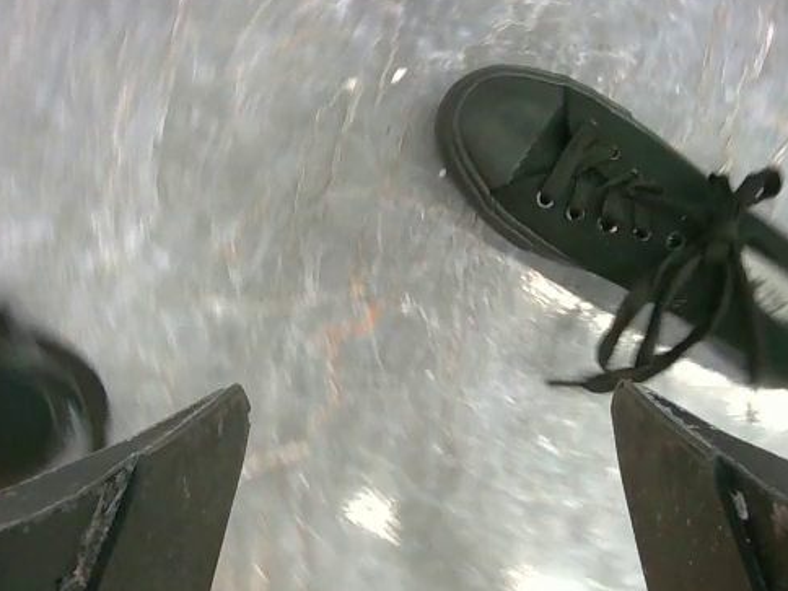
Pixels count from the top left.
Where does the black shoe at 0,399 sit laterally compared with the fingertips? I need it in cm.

20.4 cm left

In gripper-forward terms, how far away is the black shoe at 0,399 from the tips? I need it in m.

0.081 m

